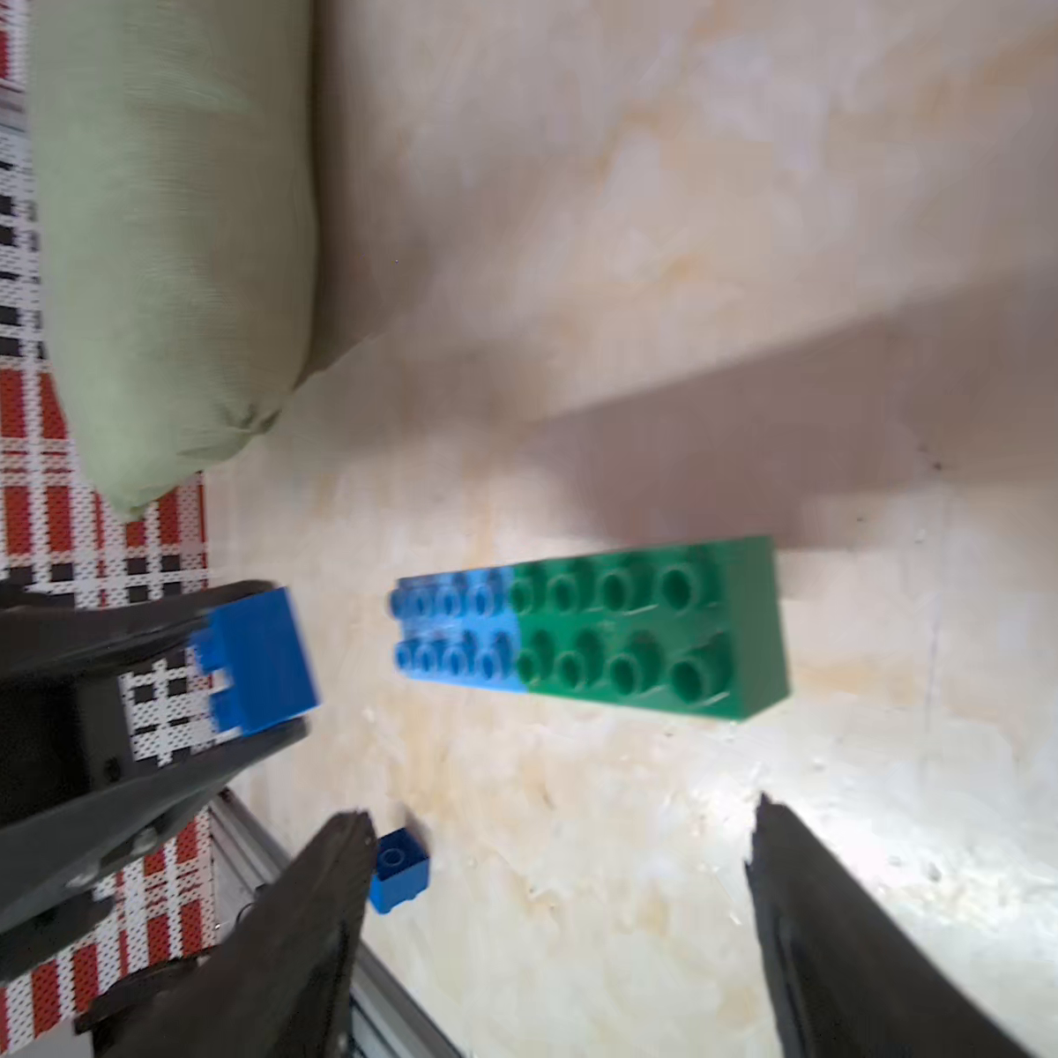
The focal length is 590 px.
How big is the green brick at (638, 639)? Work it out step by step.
Actual span ≈ 6.2 cm
Edges: (519, 652), (779, 624)
Span in the image = sqrt((779 - 519)^2 + (652 - 624)^2) = 262 px
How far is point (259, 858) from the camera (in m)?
0.596
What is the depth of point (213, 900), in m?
0.741
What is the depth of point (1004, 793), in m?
0.145
